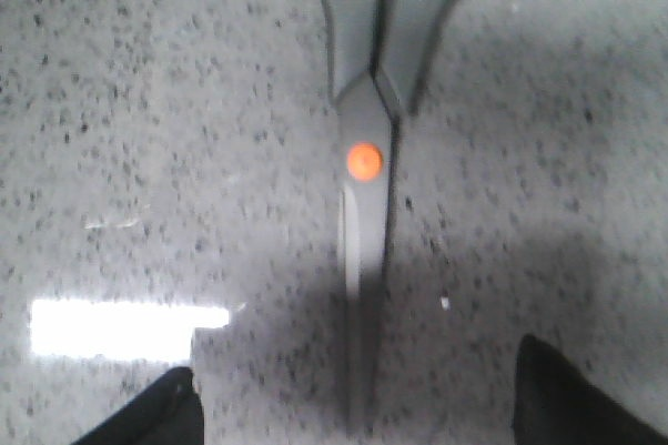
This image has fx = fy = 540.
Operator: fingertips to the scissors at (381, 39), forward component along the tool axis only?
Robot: about 7.3cm
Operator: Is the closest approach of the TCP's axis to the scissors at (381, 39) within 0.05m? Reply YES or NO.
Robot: NO
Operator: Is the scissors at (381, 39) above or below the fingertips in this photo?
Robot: above
